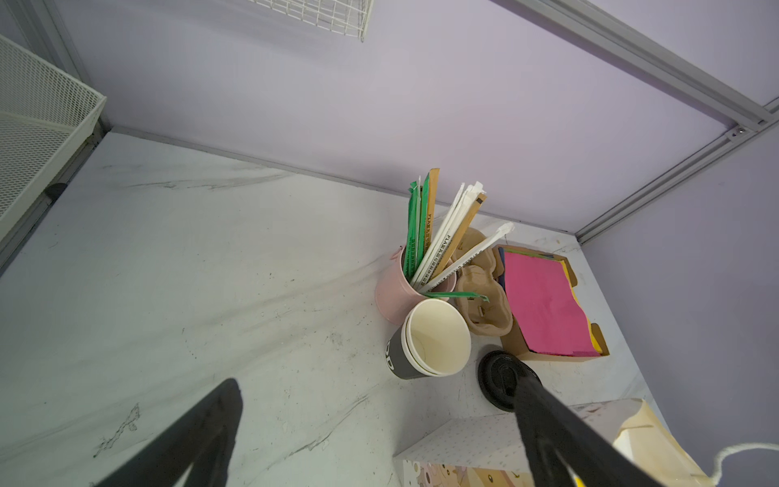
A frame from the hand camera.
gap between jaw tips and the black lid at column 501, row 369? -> 17.7 in
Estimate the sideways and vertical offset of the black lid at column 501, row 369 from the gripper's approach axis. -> right 7.9 in, then down 12.0 in
